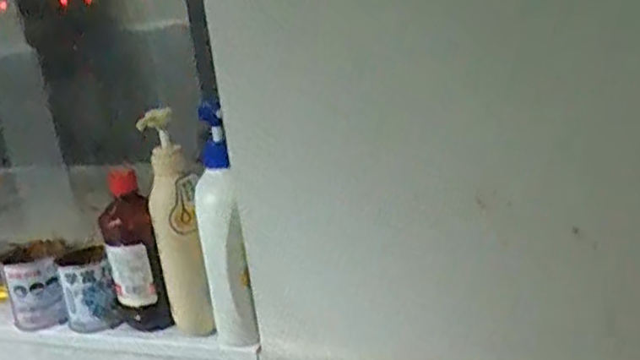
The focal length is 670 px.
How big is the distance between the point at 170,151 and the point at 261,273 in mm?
156

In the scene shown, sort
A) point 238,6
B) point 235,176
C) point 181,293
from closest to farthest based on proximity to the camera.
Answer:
point 238,6
point 235,176
point 181,293

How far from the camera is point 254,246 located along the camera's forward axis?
65.9 cm

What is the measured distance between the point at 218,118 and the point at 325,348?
25.0cm

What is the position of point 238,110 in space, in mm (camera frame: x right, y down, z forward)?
(-74, -63, 607)

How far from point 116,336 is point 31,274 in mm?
121

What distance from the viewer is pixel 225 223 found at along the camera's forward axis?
0.669 metres

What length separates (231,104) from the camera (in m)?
0.608

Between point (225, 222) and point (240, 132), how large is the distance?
10.3cm

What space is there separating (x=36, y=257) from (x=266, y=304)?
1.001 ft

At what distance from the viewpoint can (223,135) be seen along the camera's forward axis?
0.639m

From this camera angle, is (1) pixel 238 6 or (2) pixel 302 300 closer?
(1) pixel 238 6

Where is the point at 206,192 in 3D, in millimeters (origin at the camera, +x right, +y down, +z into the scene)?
(-116, 13, 684)

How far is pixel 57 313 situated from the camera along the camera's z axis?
772mm

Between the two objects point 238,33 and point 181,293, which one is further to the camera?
point 181,293

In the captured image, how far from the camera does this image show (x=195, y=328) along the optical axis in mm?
713

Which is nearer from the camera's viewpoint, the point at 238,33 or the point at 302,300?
the point at 238,33

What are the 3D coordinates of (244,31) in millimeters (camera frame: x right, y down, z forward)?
(-64, -125, 565)

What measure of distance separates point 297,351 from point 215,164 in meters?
0.206

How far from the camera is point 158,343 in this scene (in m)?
0.733

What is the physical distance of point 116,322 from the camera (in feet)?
2.466

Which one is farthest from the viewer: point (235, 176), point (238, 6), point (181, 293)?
point (181, 293)

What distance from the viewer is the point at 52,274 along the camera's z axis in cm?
75.6
